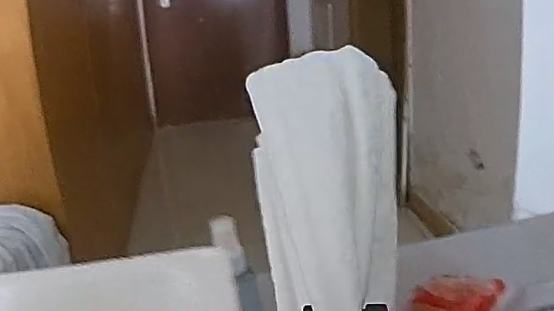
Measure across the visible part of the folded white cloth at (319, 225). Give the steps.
Real size ≈ 3.4 cm
Opposite edges: (263, 230), (397, 219)
Apparent size = √((397 - 263)² + (230 - 219)²) = 134 px
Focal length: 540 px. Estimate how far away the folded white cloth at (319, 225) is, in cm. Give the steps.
Depth = focal length × real size / apparent size = 540 × 3.4 / 134 = 13.7 cm
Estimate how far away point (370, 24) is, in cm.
274.4
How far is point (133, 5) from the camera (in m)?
3.20
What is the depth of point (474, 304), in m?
0.44
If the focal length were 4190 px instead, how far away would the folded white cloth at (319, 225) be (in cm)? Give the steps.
Depth = focal length × real size / apparent size = 4190 × 3.4 / 134 = 106.3 cm
